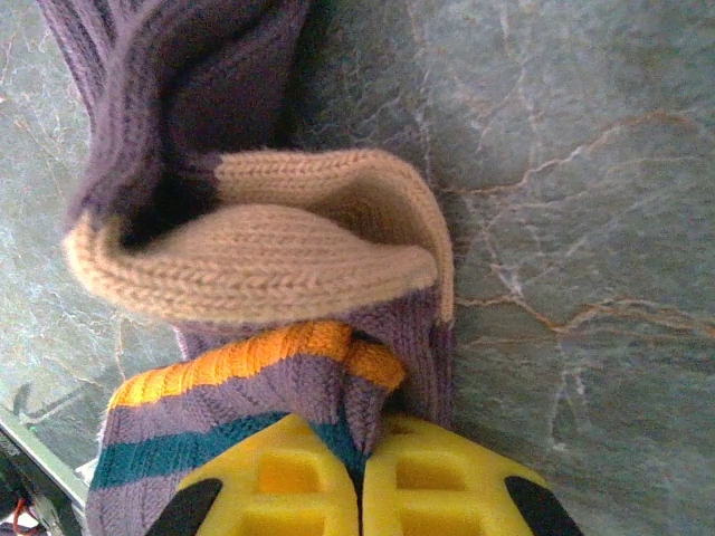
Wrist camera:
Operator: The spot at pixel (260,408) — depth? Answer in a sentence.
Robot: It's 79 millimeters away.
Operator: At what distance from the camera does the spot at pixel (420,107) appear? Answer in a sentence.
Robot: The spot at pixel (420,107) sits about 70 millimeters away.
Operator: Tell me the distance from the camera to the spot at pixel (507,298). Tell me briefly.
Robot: Maybe 73 millimeters.
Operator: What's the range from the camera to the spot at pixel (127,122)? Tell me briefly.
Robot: Close to 61 millimeters.
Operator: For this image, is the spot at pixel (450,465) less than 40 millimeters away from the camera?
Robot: Nope.
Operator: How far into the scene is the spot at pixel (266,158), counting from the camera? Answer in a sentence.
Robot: The camera is 67 millimeters from the spot at pixel (266,158).
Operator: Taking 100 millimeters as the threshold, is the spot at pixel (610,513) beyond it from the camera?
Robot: Nope.
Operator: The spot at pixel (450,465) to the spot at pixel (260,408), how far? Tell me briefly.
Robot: Looks like 35 millimeters.
